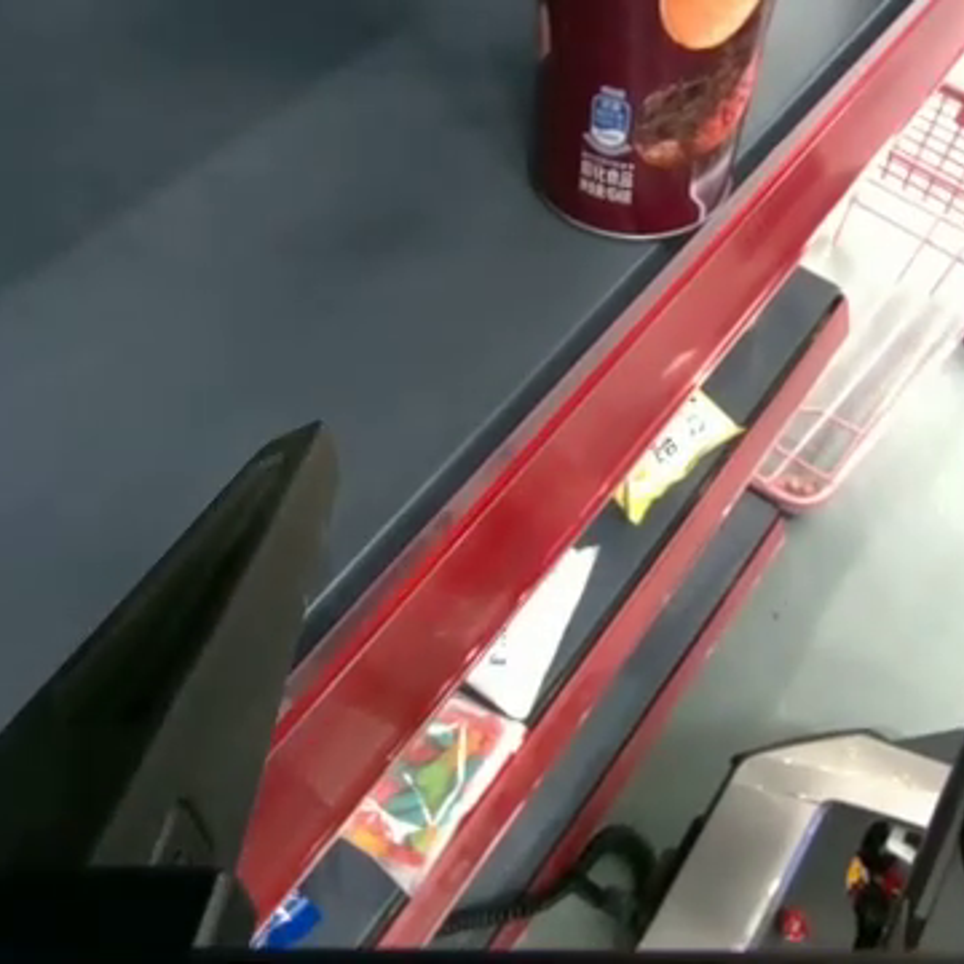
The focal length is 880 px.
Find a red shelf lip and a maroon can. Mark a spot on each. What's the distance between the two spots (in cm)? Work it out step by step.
Red shelf lip: at (413, 633), depth ≈ 22.1 cm
Maroon can: at (646, 89), depth ≈ 24.3 cm
Difference in the image plane ≈ 15.9 cm
Depth difference = 24.3 - 22.1 = 2.2 cm
Straight-line distance = √(difference in the image plane² + depth difference²) = √(15.9² + 2.2²) = 16.1 cm
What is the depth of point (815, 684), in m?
1.231
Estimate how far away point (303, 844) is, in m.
0.210
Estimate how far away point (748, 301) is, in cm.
30.7
